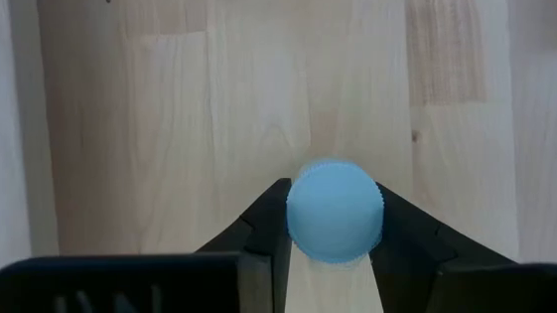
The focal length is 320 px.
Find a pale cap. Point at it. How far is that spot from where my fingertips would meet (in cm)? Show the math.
Where the fingertips would meet: at (331, 193), depth: about 11.0 cm
Pale cap: at (335, 211), depth: about 8.2 cm
Forward = object depth - fingertip depth = 8.2 - 11.0 = -2.8 cm
Right of the fingertips: about -0.2 cm
Down from the fingertips: about 0.0 cm
Straight-line distance = sqrt(forward^2 + right^2 + down^2) = sqrt((-2.8)^2 + (-0.2)^2 + 0.0^2) = 2.8 cm
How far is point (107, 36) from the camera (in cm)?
15.6
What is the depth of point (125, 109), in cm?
15.7
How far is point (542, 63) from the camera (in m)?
0.15
